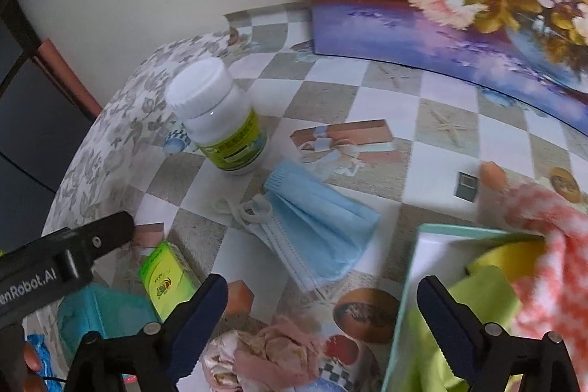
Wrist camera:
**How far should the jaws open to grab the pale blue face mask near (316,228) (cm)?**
6.4 centimetres

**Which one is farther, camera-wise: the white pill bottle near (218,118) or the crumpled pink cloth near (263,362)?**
The white pill bottle

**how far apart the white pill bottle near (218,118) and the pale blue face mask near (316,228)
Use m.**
0.105 metres

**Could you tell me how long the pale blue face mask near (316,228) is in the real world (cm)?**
9.0 centimetres

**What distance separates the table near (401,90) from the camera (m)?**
0.238 metres

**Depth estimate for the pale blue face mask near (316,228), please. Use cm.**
17.1 centimetres

